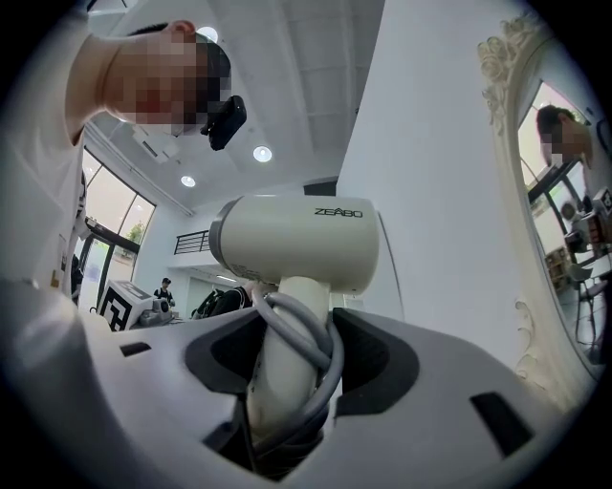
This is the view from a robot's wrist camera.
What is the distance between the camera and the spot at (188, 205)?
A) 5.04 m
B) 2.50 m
A

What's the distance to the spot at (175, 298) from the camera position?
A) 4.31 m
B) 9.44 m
A

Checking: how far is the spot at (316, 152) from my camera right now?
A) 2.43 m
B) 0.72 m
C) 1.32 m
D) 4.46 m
D

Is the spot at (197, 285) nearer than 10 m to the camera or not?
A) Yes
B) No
A

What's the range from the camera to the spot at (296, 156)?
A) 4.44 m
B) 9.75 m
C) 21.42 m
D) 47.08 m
A

